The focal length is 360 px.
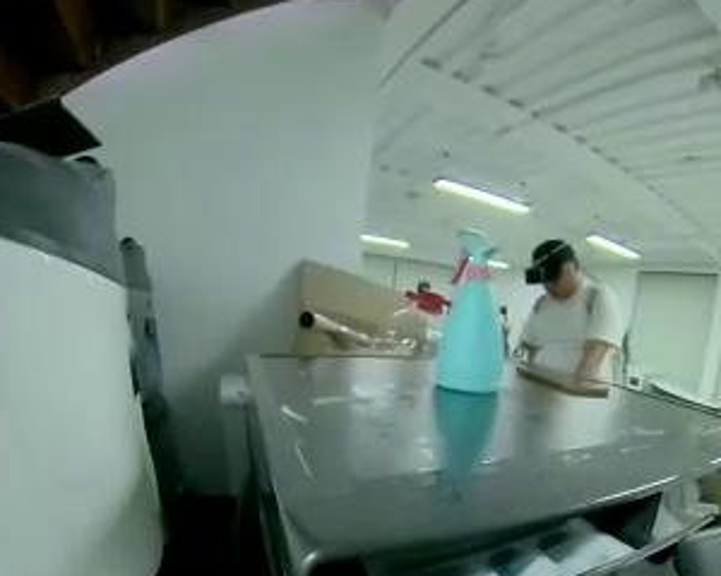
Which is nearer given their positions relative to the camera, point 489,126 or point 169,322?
point 169,322

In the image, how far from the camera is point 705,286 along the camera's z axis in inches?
148.05

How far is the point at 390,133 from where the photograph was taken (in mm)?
3429

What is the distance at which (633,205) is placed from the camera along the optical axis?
345.9 cm

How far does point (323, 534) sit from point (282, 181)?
5.209 ft

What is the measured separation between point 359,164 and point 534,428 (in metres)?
1.654

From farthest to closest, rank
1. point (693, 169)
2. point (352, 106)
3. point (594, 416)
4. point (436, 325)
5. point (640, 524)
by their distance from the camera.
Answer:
point (693, 169), point (352, 106), point (436, 325), point (594, 416), point (640, 524)

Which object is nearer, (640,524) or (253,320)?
(640,524)

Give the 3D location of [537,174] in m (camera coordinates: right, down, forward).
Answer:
(1.723, -1.250, 3.559)

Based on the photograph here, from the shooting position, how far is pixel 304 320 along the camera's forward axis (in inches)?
29.60

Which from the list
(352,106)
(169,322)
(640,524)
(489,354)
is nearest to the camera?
(640,524)

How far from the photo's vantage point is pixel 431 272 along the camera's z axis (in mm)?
6291

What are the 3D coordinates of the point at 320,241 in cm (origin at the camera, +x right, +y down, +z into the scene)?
(-17.1, -20.4, 165.6)

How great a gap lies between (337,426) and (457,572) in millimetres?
130

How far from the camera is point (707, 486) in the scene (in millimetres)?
169

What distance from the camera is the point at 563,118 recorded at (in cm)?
259.6

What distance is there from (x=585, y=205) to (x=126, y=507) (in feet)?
15.457

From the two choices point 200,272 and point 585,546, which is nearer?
point 585,546

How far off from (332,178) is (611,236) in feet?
15.034

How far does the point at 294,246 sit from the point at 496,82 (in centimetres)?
193.2

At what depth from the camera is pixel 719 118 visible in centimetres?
179.6

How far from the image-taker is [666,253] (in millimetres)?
4068

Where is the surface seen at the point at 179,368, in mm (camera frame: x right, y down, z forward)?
(-708, 275, 1362)
